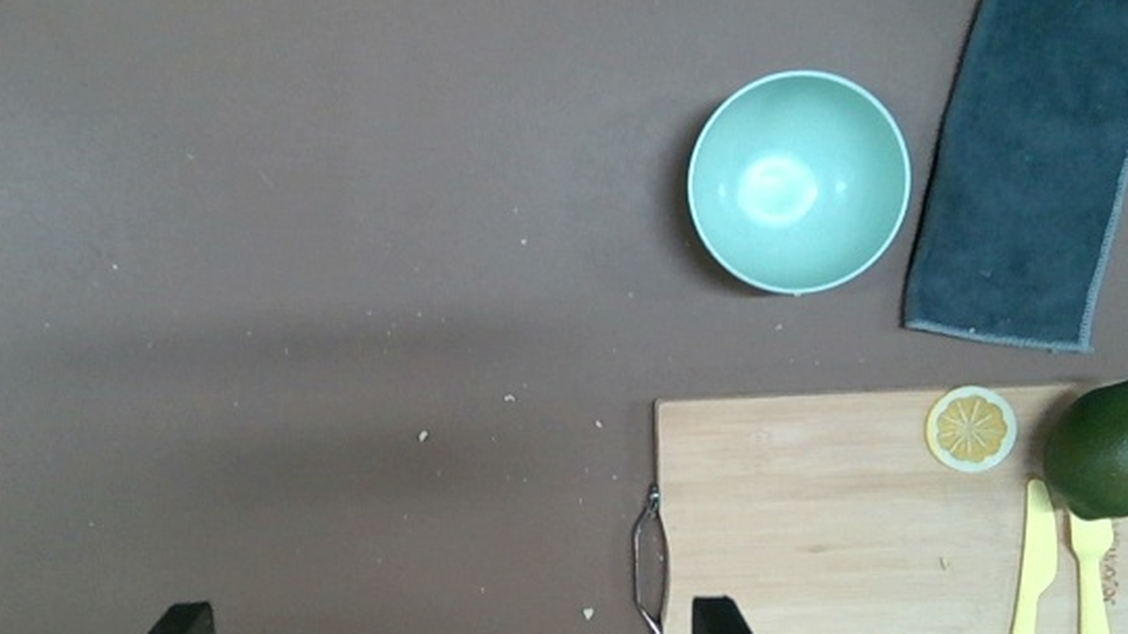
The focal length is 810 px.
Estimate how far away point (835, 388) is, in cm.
54.9
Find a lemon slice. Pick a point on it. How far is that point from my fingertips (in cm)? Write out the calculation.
Where the fingertips would meet: at (455, 611), depth ≈ 16.4 cm
Lemon slice: at (970, 424), depth ≈ 53.1 cm
Ahead = object depth − fingertip depth = 53.1 − 16.4 = 36.7 cm
Right of the fingertips ≈ 31.7 cm
Down from the fingertips ≈ 1.1 cm
Distance = √(ahead² + right² + down²) = √(36.7² + 31.7² + 1.1²) = 48.5 cm
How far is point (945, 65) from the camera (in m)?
0.526
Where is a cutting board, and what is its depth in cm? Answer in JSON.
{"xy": [868, 555], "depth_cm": 54.5}
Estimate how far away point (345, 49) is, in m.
0.541
